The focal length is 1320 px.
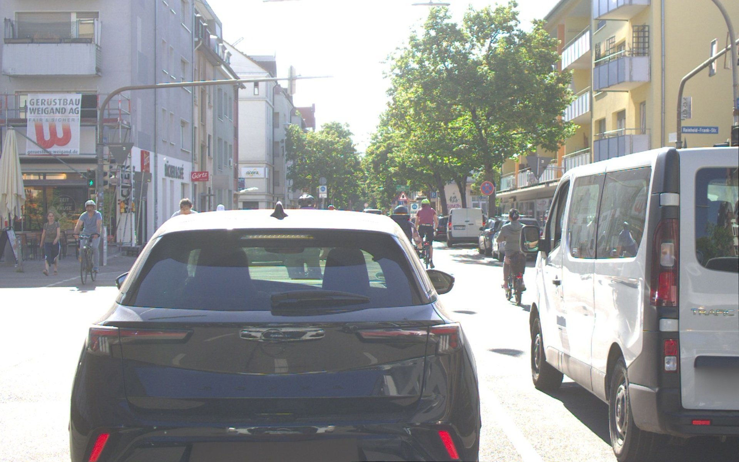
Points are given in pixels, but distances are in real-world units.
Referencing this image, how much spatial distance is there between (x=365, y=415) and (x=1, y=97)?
1731 inches

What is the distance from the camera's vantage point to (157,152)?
4884 centimetres

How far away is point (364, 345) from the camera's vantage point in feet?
17.8

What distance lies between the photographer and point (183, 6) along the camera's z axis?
5702 centimetres

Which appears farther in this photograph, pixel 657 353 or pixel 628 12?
pixel 628 12

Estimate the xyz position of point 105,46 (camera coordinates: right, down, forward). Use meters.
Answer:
(-9.03, -6.17, 45.47)

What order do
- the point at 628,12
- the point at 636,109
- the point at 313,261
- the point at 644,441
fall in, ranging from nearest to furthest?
the point at 313,261, the point at 644,441, the point at 628,12, the point at 636,109

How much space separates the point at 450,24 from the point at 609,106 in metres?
8.22

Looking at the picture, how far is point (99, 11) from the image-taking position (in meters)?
46.9

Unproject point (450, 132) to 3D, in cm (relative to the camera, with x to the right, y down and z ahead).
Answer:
(378, -423, 5996)

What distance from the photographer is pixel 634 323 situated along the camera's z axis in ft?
26.2

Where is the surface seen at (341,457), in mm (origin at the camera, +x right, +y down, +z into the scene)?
(-102, 921, 5295)

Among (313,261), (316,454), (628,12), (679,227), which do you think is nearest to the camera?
(316,454)

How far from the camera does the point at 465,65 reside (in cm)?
5526

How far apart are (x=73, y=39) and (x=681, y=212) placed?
40571 mm

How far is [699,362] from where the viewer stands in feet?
23.8

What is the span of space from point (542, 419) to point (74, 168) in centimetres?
3871

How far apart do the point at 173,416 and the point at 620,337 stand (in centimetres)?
407

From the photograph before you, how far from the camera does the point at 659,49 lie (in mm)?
47687

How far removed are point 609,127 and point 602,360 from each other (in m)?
50.9

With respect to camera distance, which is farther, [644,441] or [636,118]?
[636,118]

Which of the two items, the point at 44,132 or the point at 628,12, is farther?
the point at 628,12

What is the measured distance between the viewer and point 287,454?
530 centimetres
